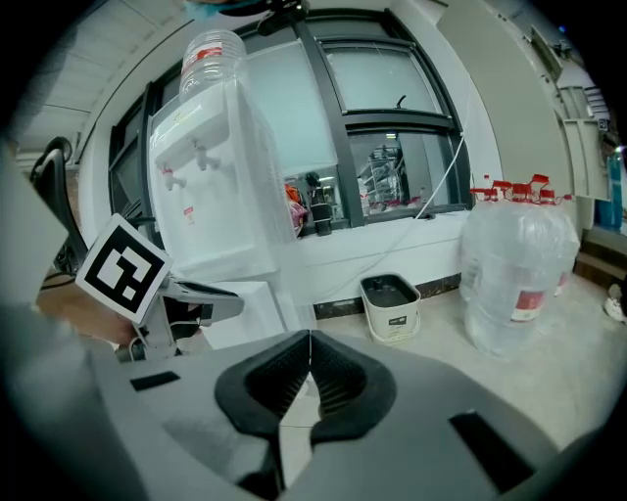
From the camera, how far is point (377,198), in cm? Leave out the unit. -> 101.1
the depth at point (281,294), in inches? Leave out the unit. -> 13.4
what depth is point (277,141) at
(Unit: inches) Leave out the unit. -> 31.4
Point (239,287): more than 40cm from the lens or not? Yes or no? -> no
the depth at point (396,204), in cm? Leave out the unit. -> 101.5
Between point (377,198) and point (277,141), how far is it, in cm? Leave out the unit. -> 79.3
